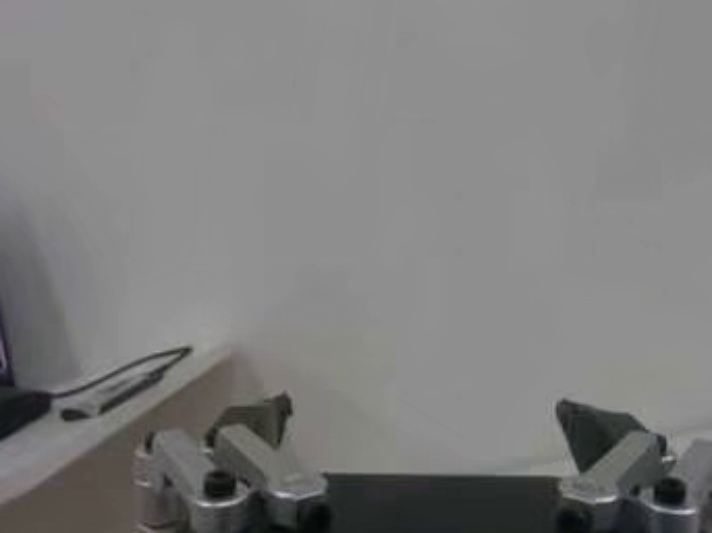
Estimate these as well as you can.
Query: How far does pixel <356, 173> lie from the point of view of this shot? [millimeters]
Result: 698
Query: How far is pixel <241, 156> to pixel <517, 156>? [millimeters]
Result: 286
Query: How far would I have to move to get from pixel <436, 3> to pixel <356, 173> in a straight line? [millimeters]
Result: 185
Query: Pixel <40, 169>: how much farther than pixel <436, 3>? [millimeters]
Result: 134
